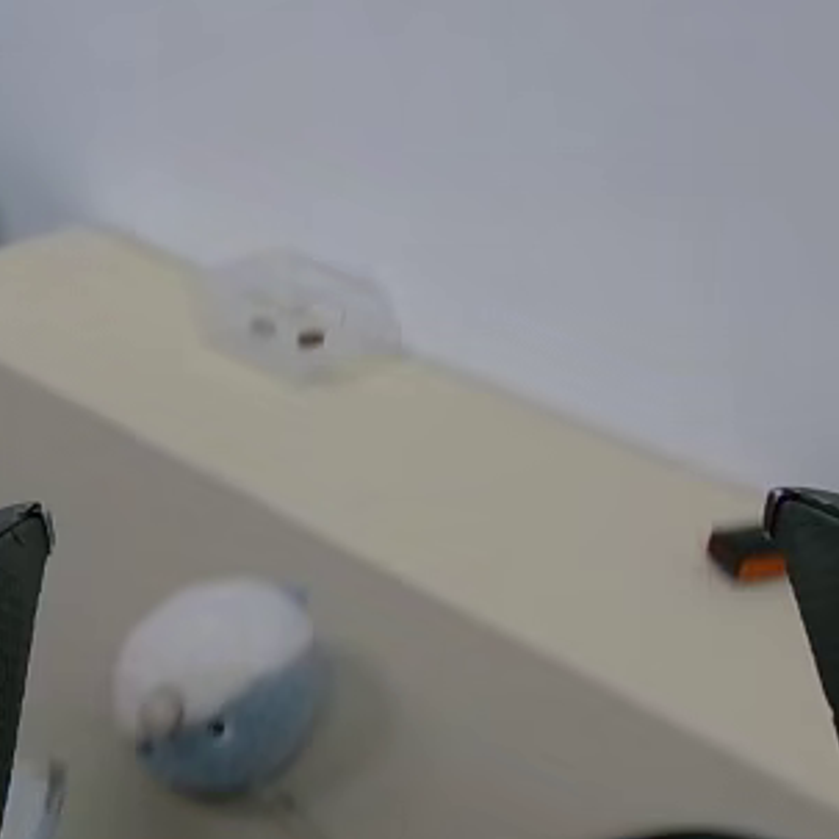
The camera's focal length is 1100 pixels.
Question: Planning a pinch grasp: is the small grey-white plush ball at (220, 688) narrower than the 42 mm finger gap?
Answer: no

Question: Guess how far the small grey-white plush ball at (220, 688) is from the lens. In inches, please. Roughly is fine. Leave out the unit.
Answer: 14

